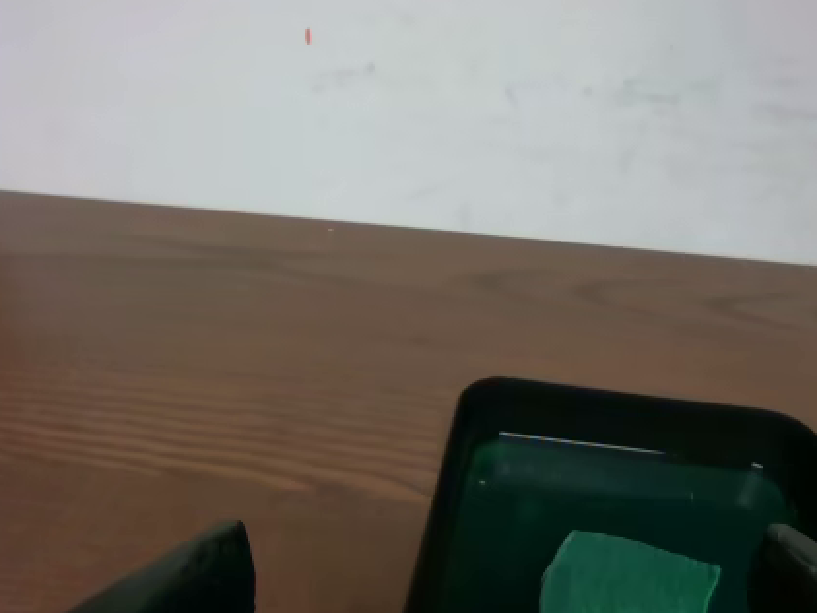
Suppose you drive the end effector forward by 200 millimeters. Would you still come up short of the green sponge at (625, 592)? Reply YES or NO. NO
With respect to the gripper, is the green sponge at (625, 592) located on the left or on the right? right
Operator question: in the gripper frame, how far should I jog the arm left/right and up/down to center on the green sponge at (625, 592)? 48 millimeters to the right; 124 millimeters down
